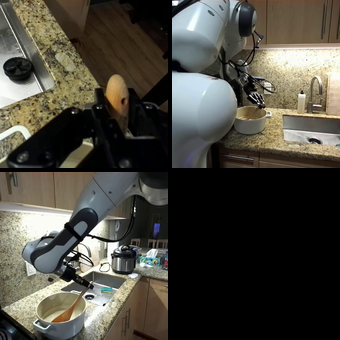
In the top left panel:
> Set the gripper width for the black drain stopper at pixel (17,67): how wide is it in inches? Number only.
3.4
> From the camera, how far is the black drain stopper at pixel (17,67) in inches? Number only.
21.4
